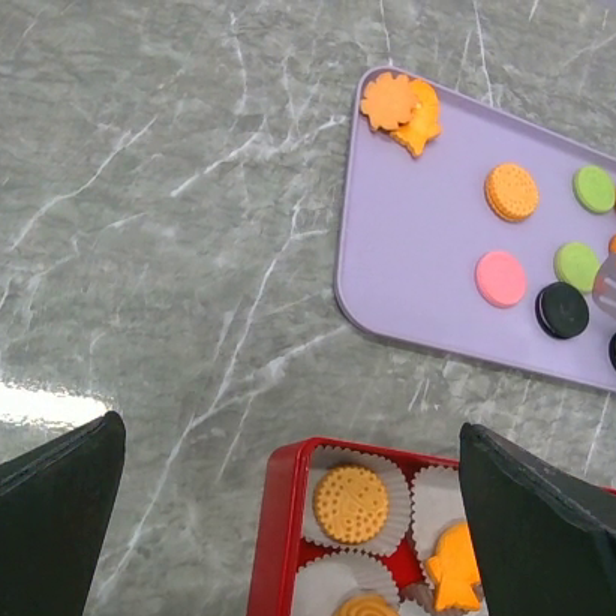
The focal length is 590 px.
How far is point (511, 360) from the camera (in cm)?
44.8
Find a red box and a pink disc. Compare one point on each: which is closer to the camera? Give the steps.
Red box: pixel (282, 550), depth ≈ 30.8 cm
Pink disc: pixel (499, 273), depth ≈ 45.6 cm
Comparison: 30.8 < 45.6
Answer: red box
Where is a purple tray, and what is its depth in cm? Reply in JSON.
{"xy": [420, 224], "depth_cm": 44.5}
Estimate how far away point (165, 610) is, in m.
0.325
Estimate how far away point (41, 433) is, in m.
0.321
